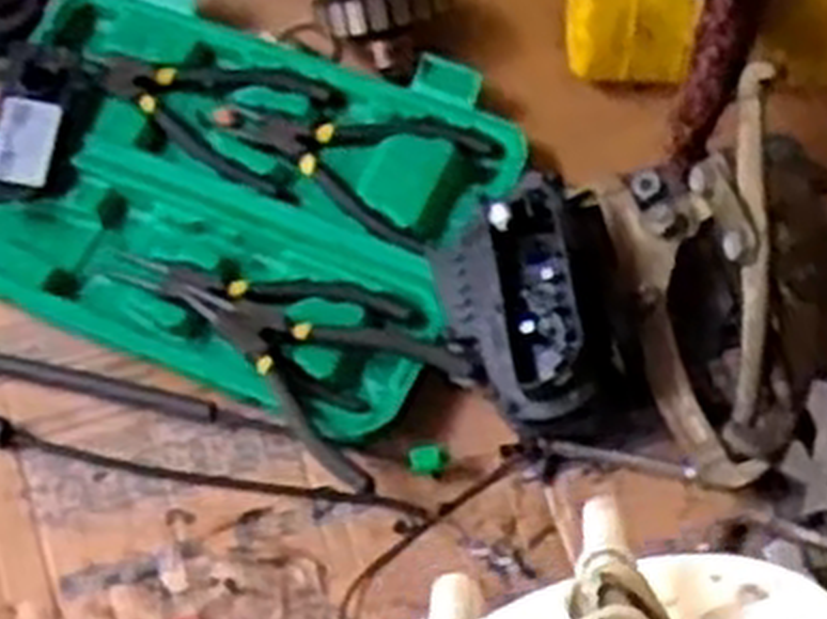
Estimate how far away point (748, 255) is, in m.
0.739
